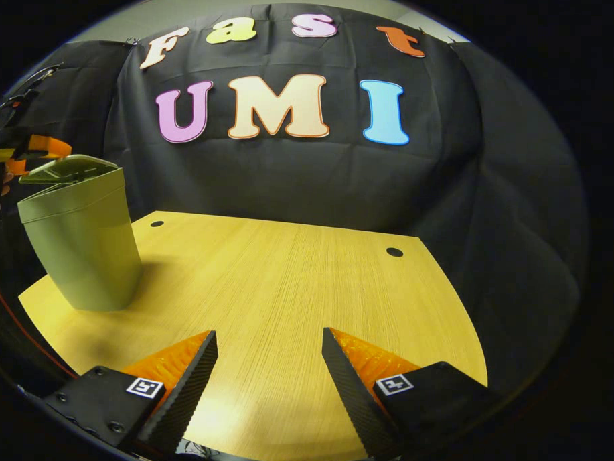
the wooden table at [276, 281] z-depth = 16.3 inches.
the wooden table at [276, 281] to the pale green bin at [79, 255] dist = 14.4 inches.
the pale green bin at [79, 255] or point [349, 376] farther away = The pale green bin at [79, 255].
point [343, 139] ↔ point [237, 346] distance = 26.2 inches.
sensor-to-point [315, 372] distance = 9.0 inches.
spatial distance point [295, 210] to point [315, 372] = 23.2 inches.
